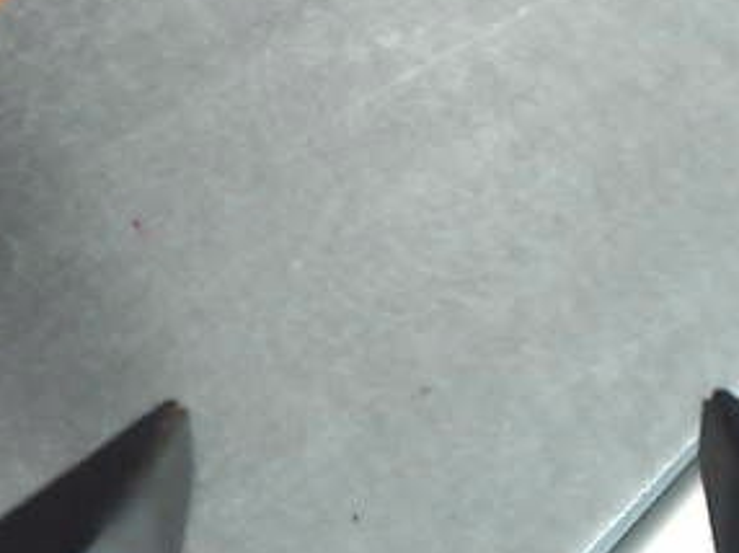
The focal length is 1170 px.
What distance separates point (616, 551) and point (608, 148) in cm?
13.0

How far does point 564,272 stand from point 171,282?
0.124 meters

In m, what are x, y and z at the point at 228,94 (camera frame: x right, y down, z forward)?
(-0.041, -0.053, 0.341)

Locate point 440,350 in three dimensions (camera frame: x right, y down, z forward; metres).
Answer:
(0.021, 0.021, 0.343)

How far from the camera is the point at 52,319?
0.304m

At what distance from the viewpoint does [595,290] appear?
370 mm

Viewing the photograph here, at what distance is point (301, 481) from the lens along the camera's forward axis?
31.7 centimetres

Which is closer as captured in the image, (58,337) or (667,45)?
(58,337)

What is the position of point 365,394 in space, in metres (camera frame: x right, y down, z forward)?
(-0.001, 0.032, 0.331)

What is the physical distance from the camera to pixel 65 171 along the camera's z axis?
0.316m

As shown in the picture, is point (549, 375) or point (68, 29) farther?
point (549, 375)

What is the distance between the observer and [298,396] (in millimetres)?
323

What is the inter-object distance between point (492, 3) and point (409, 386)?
0.137 m

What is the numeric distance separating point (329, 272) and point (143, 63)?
7.9cm

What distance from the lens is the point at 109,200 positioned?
0.318 meters

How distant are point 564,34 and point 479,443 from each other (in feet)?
0.483

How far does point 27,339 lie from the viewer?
0.300 m

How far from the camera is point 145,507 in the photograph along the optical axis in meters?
0.108

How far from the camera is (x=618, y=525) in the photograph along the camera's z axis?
351 mm

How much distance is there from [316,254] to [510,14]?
0.382 feet

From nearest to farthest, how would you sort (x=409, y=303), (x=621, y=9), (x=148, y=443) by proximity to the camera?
(x=148, y=443) < (x=409, y=303) < (x=621, y=9)

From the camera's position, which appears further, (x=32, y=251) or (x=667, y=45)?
(x=667, y=45)

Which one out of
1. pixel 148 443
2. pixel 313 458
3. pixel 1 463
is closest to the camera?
pixel 148 443
